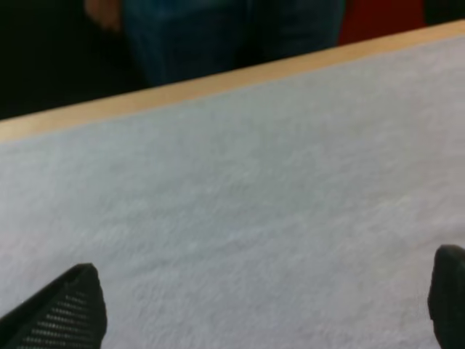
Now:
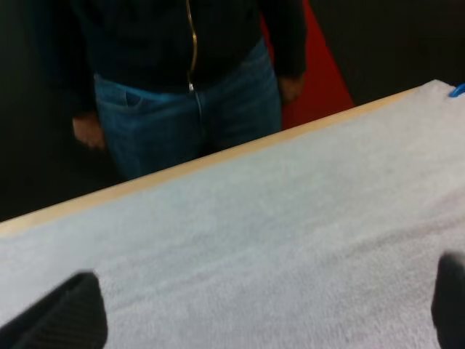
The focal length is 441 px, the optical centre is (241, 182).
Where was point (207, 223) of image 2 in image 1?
[249, 169]
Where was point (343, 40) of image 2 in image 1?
out of view
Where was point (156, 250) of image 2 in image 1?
[184, 196]
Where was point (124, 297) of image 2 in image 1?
[143, 258]
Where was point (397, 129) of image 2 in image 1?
out of view
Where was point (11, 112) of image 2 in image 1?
out of view
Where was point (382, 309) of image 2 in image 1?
out of view
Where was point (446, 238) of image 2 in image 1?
out of view
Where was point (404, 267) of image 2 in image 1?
out of view
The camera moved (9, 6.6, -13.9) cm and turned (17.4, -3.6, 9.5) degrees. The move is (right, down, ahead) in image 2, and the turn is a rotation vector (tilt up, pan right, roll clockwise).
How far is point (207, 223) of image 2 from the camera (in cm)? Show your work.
In image 1: (249, 169)
Lens distortion: small
Without the rotation = (249, 169) rotated by (-17.4, 3.6, -9.5) degrees = (287, 302)
Parallax in x = 287 - 207 = 80 px
Pixels from centre = 287 - 241 = 46 px
Depth = (focal length * move right - pixels from centre * move ahead) / parallax = (441 * 9 - 46 * (-13.9)) / 80 = (3969 - (-639.4)) / 80 = 4608.4 / 80 = 57.6 cm
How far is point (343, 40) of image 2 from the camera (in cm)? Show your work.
In image 1: out of view, so can't triangulate
Depth by eye: about 136.6 cm
